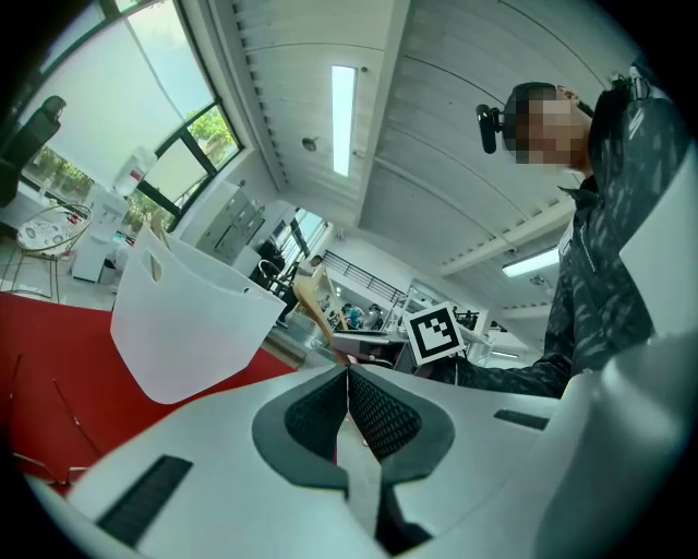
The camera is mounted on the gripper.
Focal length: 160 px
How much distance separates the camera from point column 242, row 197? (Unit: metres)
2.13m
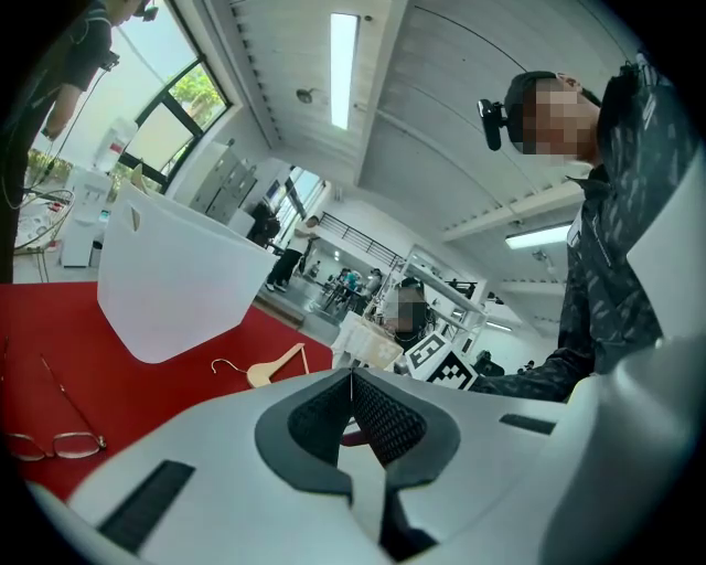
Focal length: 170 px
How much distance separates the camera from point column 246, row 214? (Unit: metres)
2.67m
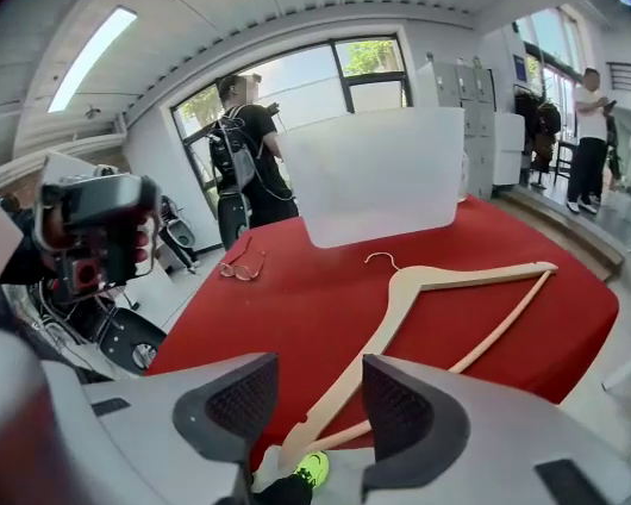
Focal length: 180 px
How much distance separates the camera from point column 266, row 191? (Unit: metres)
1.13m
